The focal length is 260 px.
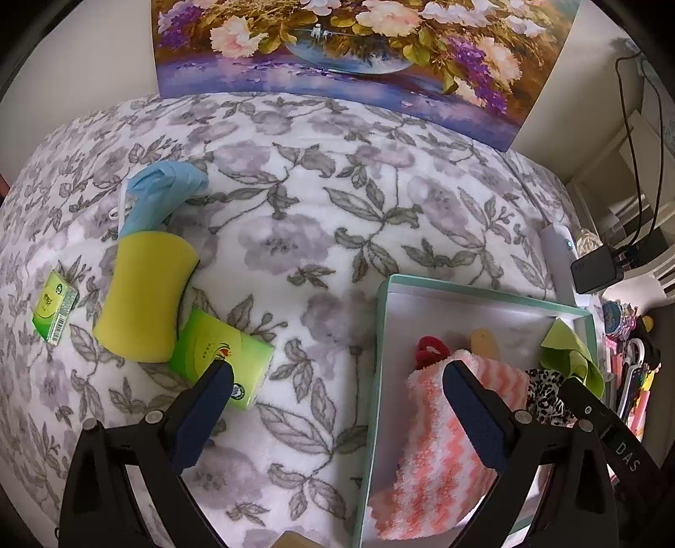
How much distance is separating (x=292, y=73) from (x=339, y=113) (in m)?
0.097

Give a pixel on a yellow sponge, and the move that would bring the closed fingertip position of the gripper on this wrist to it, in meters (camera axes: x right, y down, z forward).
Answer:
[144,295], offset (-0.126, -0.031, 0.006)

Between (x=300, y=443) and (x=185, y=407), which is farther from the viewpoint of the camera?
(x=300, y=443)

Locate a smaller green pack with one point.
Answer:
(55,312)

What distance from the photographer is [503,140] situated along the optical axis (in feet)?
0.973

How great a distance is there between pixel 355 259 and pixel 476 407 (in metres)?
0.153

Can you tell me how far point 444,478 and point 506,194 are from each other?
335 millimetres

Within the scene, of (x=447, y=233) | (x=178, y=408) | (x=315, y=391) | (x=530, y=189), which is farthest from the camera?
(x=530, y=189)

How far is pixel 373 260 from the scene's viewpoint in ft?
0.695

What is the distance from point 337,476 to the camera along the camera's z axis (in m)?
0.151

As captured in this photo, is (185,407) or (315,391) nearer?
(185,407)

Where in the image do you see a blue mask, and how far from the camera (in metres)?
(160, 190), 0.152 metres

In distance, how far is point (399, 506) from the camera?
0.381ft

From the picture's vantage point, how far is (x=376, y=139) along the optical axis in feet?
0.859

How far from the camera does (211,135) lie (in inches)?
9.54

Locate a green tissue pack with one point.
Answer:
(220, 353)

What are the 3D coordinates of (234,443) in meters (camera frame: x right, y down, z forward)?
(-0.072, 0.109, 0.149)

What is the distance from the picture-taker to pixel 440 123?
0.997 feet

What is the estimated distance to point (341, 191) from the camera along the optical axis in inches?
9.14

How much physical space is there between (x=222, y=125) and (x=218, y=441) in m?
0.333

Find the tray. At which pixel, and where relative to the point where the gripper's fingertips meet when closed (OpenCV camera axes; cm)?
[382,337], offset (3.0, -0.4, 3.2)

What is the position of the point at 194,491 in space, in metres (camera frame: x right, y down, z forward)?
(-0.107, 0.152, 0.128)

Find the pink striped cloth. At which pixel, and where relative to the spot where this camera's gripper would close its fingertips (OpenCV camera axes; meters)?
(435,455), offset (0.056, 0.059, -0.014)
